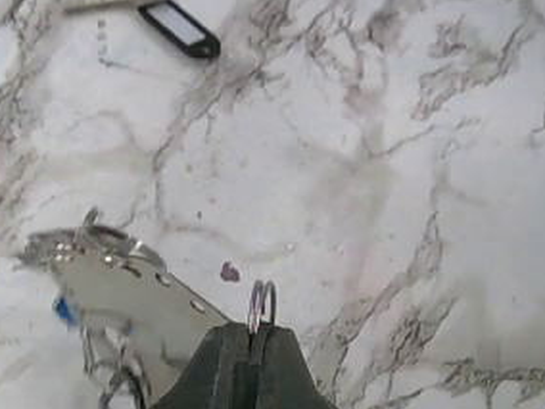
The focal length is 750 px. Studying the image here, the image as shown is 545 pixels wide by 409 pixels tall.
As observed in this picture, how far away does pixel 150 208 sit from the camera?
327mm

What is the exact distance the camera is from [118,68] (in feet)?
1.18

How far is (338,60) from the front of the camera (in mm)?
377

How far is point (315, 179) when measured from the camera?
342 millimetres

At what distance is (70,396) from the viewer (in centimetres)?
28.4

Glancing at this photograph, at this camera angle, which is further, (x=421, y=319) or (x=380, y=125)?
(x=380, y=125)

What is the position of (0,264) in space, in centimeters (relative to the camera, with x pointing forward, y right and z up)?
(30.8, -11.1, -2.5)

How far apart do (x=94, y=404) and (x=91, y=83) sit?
0.15m

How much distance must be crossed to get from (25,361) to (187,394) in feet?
0.67

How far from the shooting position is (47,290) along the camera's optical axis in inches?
11.97

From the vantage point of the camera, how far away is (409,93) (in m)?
0.37

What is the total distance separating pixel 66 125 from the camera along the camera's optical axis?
1.124ft

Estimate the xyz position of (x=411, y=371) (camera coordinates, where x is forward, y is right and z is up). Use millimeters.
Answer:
(303, 57, -68)

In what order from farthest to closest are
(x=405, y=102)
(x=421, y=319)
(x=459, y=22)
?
(x=459, y=22), (x=405, y=102), (x=421, y=319)

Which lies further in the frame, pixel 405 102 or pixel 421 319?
pixel 405 102

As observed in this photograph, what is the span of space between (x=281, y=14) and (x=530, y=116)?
0.14 metres

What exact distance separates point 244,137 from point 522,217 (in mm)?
133

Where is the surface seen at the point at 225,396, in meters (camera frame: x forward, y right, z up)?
(0.103, -0.007, -0.027)

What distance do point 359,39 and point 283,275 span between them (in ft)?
0.45

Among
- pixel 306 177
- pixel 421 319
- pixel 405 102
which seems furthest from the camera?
pixel 405 102

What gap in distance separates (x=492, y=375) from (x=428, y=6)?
199 millimetres

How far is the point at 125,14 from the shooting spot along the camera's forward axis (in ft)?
1.23
